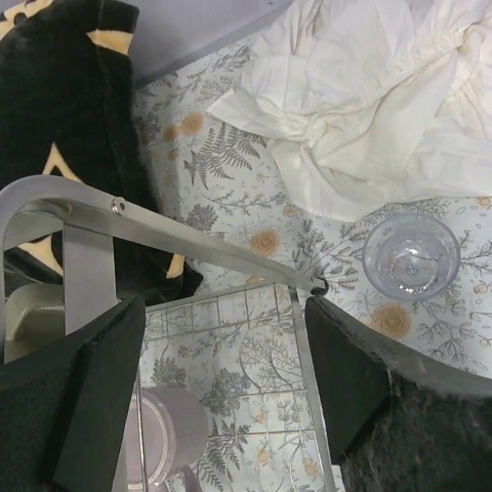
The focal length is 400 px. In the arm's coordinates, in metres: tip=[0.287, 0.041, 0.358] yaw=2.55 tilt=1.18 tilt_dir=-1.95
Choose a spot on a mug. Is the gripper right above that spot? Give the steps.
Mug: at (174, 415)
Going straight down, the gripper lands at: (371, 335)
Error right in the image ≈ -0.181 m
Error up in the image ≈ -0.081 m
Image right, in the arm's axes = (cos(yaw), sin(yaw)) = (cos(2.55), sin(2.55)) = (-0.830, 0.558)
Image up, in the arm's axes = (-sin(yaw), cos(yaw)) = (-0.558, -0.830)
Move = error right × image right + error up × image up = -0.181 × (-0.830, 0.558) + (-0.081) × (-0.558, -0.830) = (0.195, -0.034) m
Goal = tip + move = (0.287, 0.041) + (0.195, -0.034) = (0.482, 0.007) m
Distance to move = √(0.195² + (-0.034)²) = 0.198 m
Lined up (within 0.02 m)? 0.198 ≥ 0.02, so no
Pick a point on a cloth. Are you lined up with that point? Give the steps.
Cloth: at (388, 101)
Going straight down, the gripper lands at: (371, 335)
Error right in the image ≈ 0.051 m
Error up in the image ≈ 0.240 m
Image right, in the arm's axes = (cos(yaw), sin(yaw)) = (cos(2.55), sin(2.55)) = (-0.830, 0.558)
Image up, in the arm's axes = (-sin(yaw), cos(yaw)) = (-0.558, -0.830)
Move = error right × image right + error up × image up = 0.051 × (-0.830, 0.558) + 0.240 × (-0.558, -0.830) = (-0.176, -0.171) m
Goal = tip + move = (0.287, 0.041) + (-0.176, -0.171) = (0.111, -0.130) m
Distance to move = √((-0.176)² + (-0.171)²) = 0.245 m
Lined up (within 0.02 m)? 0.245 ≥ 0.02, so no
